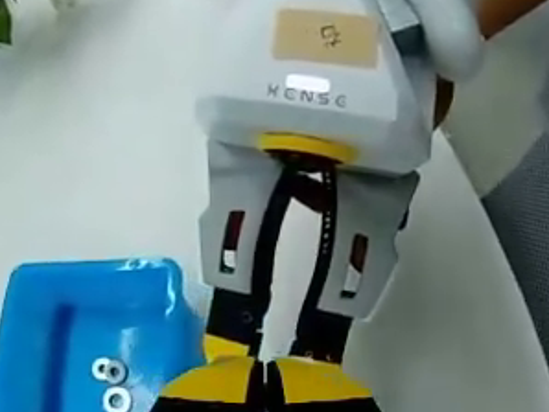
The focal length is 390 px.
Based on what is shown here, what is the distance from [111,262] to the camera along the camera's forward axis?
221mm

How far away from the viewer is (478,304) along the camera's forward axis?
0.802 ft

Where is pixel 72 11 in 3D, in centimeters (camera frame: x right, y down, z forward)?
(-39.4, -37.6, 61.7)

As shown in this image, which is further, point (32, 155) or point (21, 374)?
point (32, 155)

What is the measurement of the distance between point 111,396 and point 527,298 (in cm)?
34.3

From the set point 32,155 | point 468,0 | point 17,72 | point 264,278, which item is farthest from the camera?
point 17,72

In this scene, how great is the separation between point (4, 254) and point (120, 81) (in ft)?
0.833

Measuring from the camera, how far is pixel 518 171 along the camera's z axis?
0.327 meters

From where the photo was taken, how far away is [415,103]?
0.092 metres

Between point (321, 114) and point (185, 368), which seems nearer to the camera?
point (321, 114)

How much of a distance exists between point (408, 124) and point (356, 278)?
3.13 inches

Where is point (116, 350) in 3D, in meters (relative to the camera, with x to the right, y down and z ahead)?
(-0.105, 0.098, 0.234)

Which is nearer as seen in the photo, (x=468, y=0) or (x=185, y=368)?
(x=468, y=0)

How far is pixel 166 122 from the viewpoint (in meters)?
0.379

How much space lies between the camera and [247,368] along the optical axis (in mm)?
111

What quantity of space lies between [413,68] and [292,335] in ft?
0.613

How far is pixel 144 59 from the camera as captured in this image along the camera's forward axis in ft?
1.517

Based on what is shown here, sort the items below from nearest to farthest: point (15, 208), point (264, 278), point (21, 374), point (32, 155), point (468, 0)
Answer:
1. point (468, 0)
2. point (264, 278)
3. point (21, 374)
4. point (15, 208)
5. point (32, 155)

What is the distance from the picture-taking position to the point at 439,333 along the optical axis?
0.770 feet

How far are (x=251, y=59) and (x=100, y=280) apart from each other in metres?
0.190

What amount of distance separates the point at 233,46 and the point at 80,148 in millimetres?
330

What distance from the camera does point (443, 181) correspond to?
1.031 ft

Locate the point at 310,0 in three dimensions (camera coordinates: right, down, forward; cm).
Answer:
(1.0, -5.3, 9.1)
